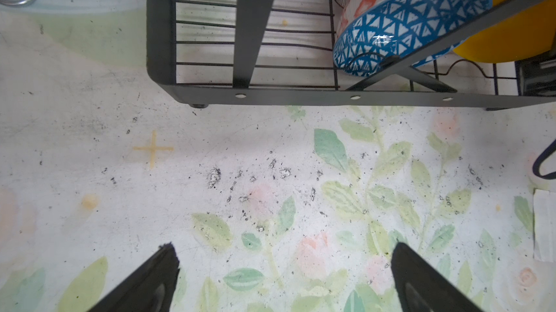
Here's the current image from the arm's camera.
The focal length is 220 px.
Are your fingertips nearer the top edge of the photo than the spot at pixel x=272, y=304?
Yes.
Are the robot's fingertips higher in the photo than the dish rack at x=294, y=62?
No.
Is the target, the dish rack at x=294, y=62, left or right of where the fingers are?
Looks like right.
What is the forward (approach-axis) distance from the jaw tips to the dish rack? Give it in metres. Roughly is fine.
Estimated 0.18m.
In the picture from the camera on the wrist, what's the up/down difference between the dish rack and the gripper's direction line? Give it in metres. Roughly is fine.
Approximately 0.05m up.
